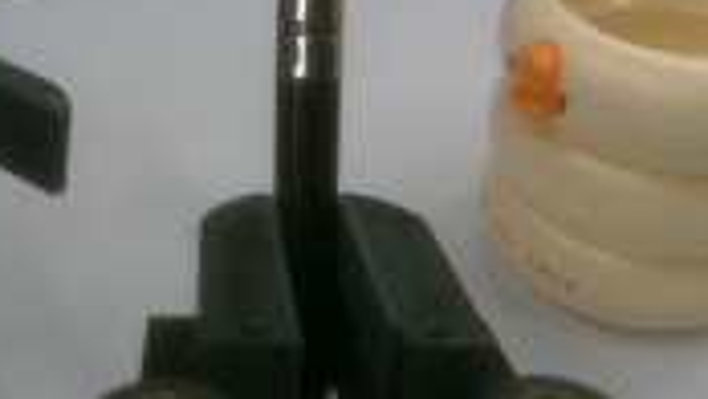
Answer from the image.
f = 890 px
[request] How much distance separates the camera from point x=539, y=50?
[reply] 253 mm
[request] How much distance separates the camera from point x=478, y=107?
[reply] 389 mm
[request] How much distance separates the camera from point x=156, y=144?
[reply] 370 mm
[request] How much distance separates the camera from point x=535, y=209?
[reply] 288 mm
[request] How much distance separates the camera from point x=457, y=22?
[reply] 439 mm
